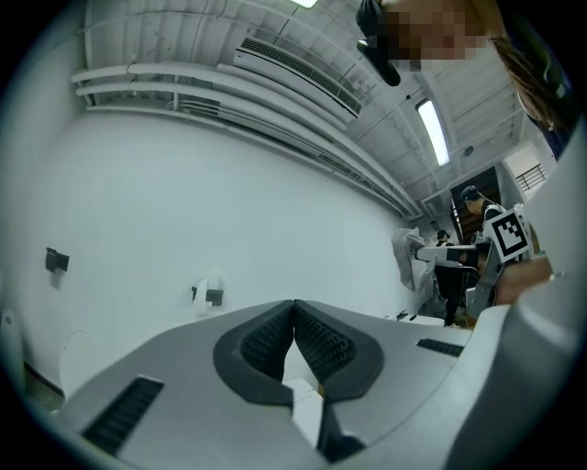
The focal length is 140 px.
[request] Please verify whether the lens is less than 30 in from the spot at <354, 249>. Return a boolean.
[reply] false
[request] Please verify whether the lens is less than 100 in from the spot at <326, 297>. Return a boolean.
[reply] true
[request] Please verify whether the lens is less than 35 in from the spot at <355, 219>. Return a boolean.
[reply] false
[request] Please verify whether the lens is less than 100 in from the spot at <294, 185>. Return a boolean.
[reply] true
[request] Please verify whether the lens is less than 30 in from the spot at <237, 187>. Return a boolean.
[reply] false
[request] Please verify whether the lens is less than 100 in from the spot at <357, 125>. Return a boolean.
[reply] true
